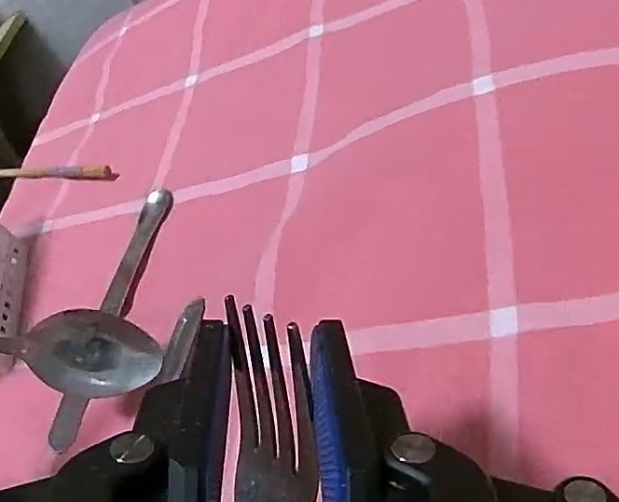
Q: Which is further off, the spot at pixel <35, 170> or the spot at pixel <46, 71>?
A: spot at pixel <46, 71>
Q: How much distance separates the camera from the spot at pixel <446, 180>? Use m. Number only.
A: 0.218
Q: Tell me which of the spot at pixel <248, 215> and the spot at pixel <364, 290> sits nearer to the lens.
A: spot at pixel <364, 290>
